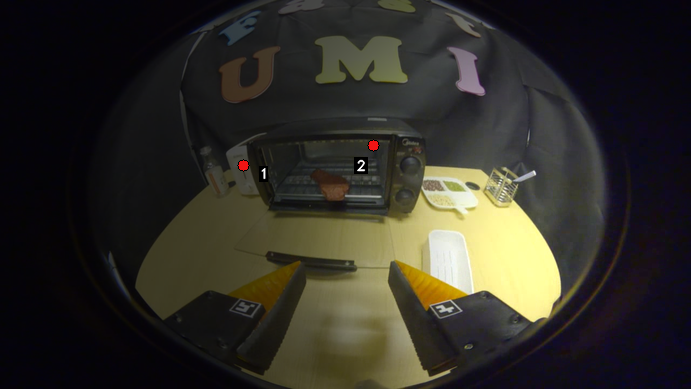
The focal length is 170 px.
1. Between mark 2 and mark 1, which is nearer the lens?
Mark 1
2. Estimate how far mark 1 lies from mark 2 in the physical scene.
0.375 m
